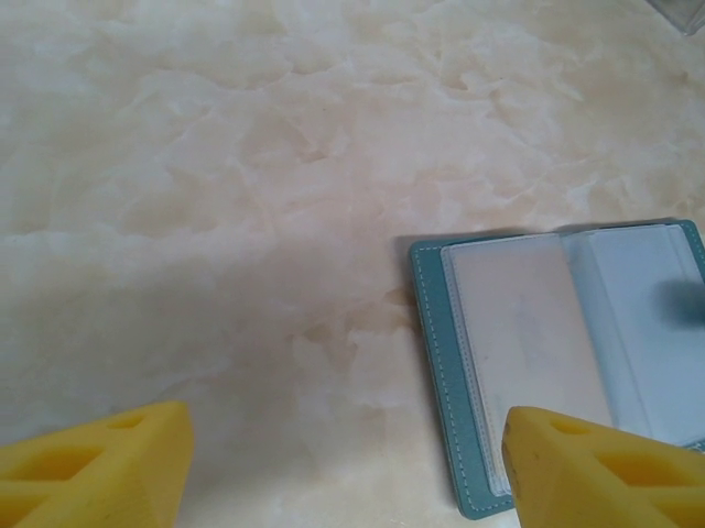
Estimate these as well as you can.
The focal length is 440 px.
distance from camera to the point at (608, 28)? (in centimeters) 25.6
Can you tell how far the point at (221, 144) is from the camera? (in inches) 7.1
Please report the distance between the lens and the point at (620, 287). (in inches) 7.5
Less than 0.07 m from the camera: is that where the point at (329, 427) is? No.
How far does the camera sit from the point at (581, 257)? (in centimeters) 19.1
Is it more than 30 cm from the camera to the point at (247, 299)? No.
